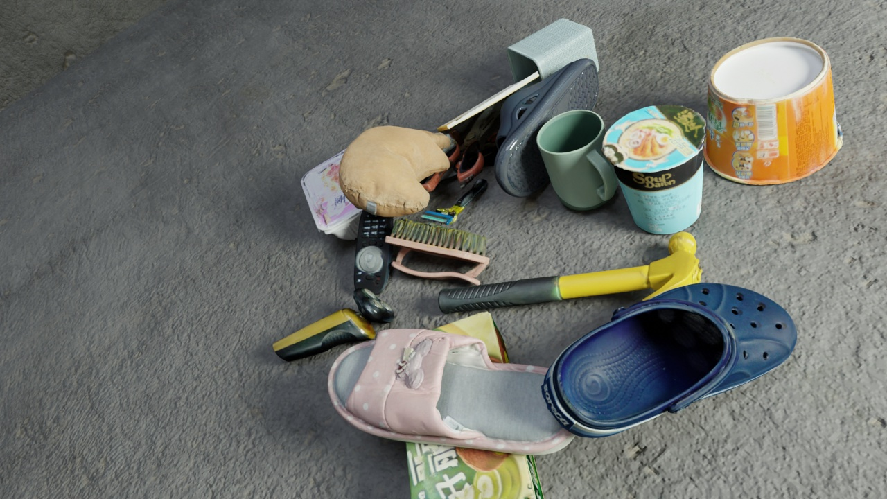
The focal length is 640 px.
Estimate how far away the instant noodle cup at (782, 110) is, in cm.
74.0
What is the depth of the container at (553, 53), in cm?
100.0
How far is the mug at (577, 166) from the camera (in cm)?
79.1
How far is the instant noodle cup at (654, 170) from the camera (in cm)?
72.8
